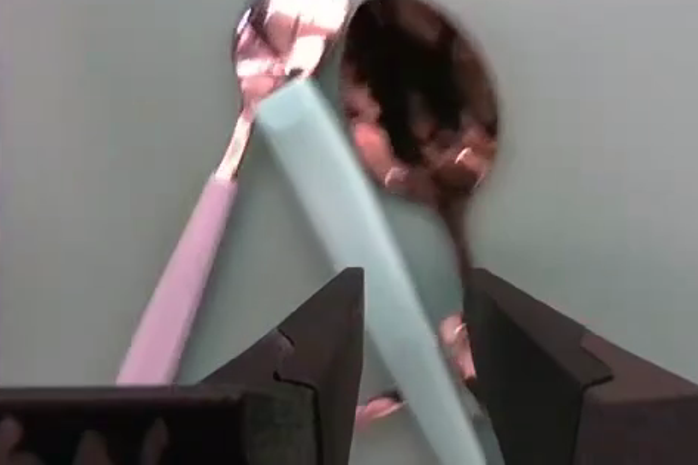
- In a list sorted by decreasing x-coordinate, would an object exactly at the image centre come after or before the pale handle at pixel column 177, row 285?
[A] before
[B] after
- [A] before
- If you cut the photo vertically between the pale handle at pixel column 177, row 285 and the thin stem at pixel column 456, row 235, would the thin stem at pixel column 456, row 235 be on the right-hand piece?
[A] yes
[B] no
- [A] yes
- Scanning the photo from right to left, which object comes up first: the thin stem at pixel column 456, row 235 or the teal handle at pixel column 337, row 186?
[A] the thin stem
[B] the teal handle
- [A] the thin stem
